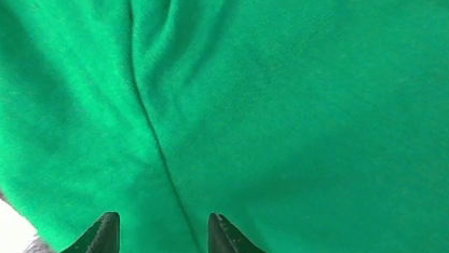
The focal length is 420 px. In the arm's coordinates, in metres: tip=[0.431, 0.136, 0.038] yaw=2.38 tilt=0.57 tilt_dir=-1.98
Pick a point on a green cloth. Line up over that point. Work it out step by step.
Green cloth: at (284, 68)
Going straight down, the gripper lands at: (173, 199)
Offset right in the image ~ 0.037 m
Offset up in the image ~ 0.052 m
Image right, in the arm's axes = (cos(yaw), sin(yaw)) = (cos(2.38), sin(2.38)) = (-0.724, 0.690)
Image up, in the arm's axes = (-sin(yaw), cos(yaw)) = (-0.690, -0.724)
Move = offset right * image right + offset up * image up = 0.037 * (-0.724, 0.690) + 0.052 * (-0.690, -0.724) = (-0.063, -0.012) m
Target = tip + move = (0.431, 0.136) + (-0.063, -0.012) = (0.368, 0.124) m
Length of the move = sqrt((-0.063)**2 + (-0.012)**2) = 0.064 m
Already lined up (within 0.02 m)? 0.064 >= 0.02, so no
